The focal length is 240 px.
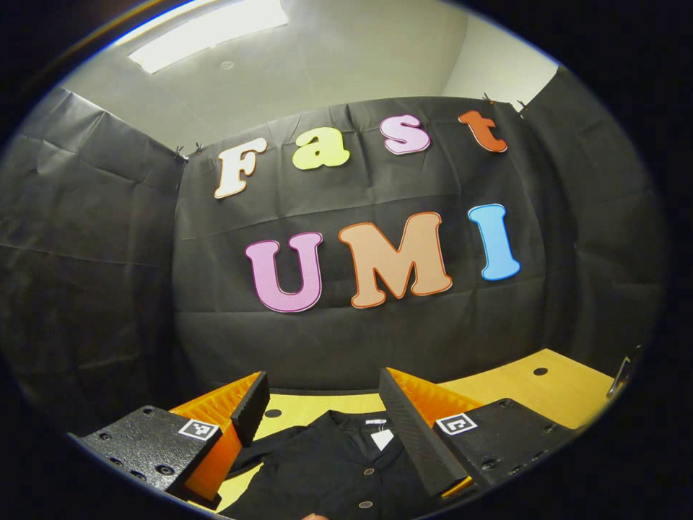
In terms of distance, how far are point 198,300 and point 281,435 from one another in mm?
671

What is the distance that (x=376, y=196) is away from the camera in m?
0.731

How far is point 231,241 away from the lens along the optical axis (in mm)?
802

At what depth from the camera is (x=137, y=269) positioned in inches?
22.96

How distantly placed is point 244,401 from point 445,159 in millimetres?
905

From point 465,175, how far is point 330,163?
0.498m

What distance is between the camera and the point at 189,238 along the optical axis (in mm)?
838

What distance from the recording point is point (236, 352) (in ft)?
2.346

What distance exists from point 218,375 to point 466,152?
139.7cm

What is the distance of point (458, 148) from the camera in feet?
2.334

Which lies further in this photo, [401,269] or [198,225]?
[198,225]

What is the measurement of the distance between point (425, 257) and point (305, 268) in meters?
0.384

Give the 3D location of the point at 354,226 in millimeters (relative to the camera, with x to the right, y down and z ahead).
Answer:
(25, -121, 717)

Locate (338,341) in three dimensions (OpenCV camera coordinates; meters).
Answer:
(-0.022, 0.295, 0.691)

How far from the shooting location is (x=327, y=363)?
0.681 m

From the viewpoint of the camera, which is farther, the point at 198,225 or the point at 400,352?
the point at 198,225

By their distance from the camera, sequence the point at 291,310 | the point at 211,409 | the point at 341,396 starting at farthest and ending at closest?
the point at 291,310 → the point at 341,396 → the point at 211,409

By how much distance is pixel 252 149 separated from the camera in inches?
34.04

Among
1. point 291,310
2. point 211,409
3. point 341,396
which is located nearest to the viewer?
point 211,409

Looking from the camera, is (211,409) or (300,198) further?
(300,198)

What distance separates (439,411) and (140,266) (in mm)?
974

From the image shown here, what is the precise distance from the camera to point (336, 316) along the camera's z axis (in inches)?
27.71

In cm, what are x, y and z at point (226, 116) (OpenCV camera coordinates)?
(-88.3, -128.4, 125.6)
